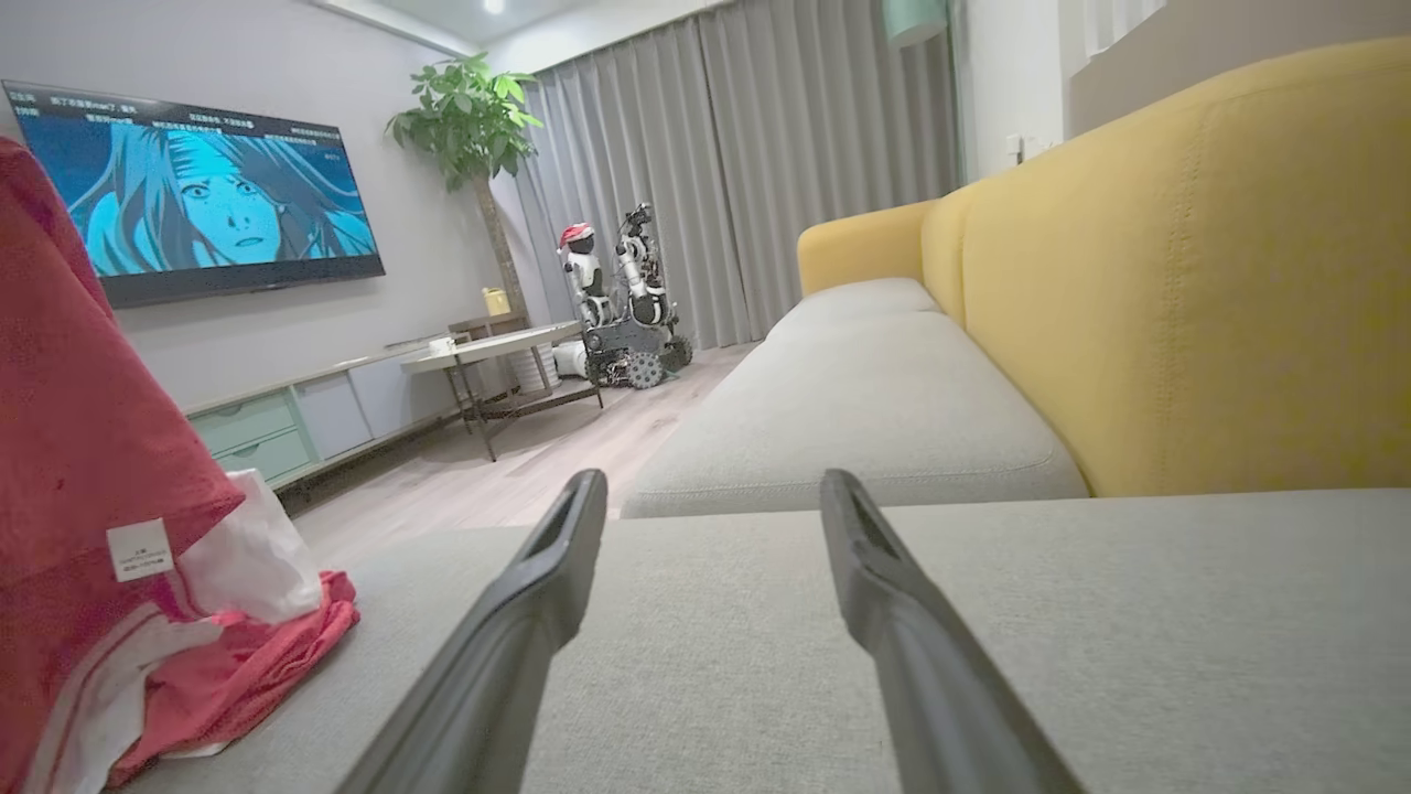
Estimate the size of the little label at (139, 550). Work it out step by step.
Real size ≈ 3.2 cm
Opposite edges: (134, 524), (145, 576)
Size in the image = √((145 − 134)² + (576 − 524)²) = 53 px
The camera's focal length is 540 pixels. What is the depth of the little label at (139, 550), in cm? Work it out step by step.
Distance from the camera = focal length × real size ÷ size in the image = 540 × 3.2 ÷ 53 = 32.6 cm
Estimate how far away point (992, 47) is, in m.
2.12
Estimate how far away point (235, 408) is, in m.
1.87
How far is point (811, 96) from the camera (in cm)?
326.0
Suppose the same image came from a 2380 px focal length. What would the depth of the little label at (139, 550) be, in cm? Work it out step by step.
Distance from the camera = focal length × real size ÷ size in the image = 2380 × 3.2 ÷ 53 = 143.7 cm
